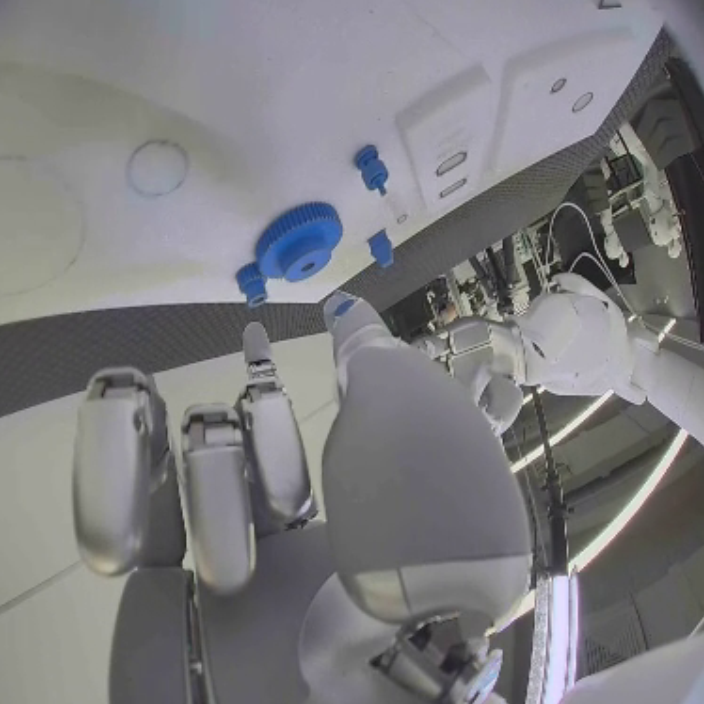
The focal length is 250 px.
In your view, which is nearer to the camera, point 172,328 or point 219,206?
point 219,206

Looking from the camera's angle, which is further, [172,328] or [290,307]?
[290,307]

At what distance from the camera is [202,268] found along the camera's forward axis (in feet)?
0.441

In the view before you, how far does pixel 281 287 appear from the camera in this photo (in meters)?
0.225

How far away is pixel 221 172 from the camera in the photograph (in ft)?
0.286

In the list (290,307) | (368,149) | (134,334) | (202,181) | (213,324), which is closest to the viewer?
(202,181)

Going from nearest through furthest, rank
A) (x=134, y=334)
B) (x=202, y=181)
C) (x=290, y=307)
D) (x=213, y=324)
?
(x=202, y=181)
(x=134, y=334)
(x=213, y=324)
(x=290, y=307)

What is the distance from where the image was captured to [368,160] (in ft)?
0.402

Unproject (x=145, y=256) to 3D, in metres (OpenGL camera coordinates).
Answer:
(-0.100, 0.040, -0.097)

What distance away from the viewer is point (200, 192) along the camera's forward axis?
8.9 cm

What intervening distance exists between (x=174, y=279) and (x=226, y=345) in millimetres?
183

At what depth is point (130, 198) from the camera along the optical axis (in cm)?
6.7

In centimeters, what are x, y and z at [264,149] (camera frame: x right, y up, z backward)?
(-3.4, 6.8, -9.0)

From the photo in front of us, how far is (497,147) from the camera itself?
0.156m

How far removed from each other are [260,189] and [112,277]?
0.084 metres

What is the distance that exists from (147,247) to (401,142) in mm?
138

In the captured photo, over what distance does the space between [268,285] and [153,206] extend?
0.424ft

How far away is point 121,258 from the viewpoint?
0.282 ft

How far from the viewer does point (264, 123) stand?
78mm

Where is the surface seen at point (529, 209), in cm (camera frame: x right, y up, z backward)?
(32.3, 20.8, -37.8)

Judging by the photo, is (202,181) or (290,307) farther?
(290,307)

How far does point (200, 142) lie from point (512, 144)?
21.2 cm

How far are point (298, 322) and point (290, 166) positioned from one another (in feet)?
0.929
